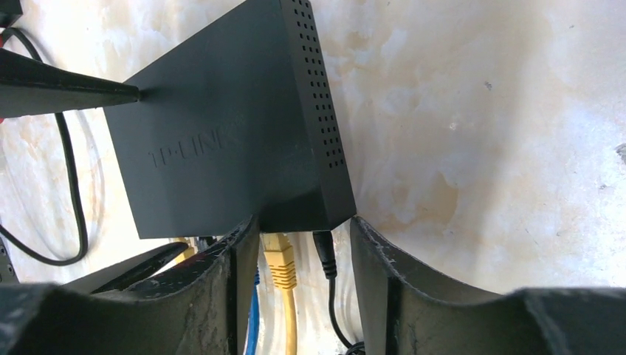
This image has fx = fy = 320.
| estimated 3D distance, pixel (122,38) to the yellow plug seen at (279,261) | 7.8 inches |
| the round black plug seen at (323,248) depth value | 5.7 inches |
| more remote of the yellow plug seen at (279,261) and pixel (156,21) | pixel (156,21) |
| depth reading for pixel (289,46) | 4.9 inches |
